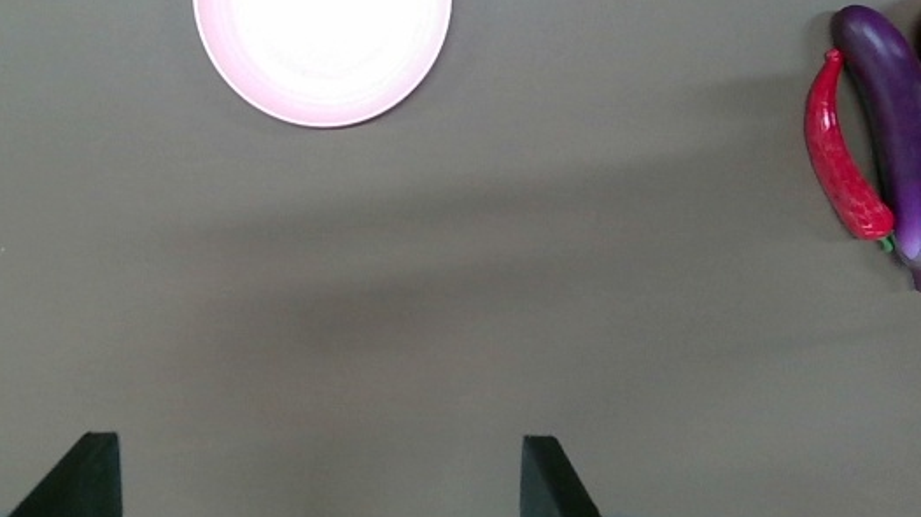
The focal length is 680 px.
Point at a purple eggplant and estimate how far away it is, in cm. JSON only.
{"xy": [895, 107], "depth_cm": 52.2}
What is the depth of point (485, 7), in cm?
54.0
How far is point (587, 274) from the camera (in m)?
0.580
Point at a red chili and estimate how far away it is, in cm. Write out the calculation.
Position in the image: (844, 155)
Opposite edges: (816, 76), (867, 238)
Size in pixels = sqrt((867 - 816)^2 + (238 - 76)^2) = 170 px
Actual size ≈ 13.8 cm
Distance from the camera = focal length * actual size / size in pixels = 680 * 13.8 / 170 = 55.2 cm
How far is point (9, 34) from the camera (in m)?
0.549
